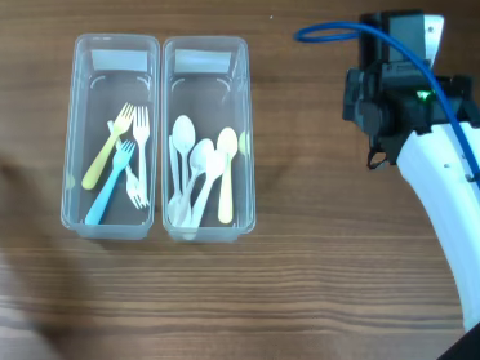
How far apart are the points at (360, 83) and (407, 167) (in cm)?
21.3
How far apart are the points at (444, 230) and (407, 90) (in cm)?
13.3
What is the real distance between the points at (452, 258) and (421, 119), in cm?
12.4
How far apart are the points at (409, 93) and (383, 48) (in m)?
0.074
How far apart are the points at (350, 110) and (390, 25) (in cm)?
19.5
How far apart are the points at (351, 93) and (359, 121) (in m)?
0.131
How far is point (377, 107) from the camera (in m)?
0.543
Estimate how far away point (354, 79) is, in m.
0.735
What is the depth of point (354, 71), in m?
0.733
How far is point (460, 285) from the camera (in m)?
0.474
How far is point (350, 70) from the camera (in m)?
0.735
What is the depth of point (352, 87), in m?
0.738
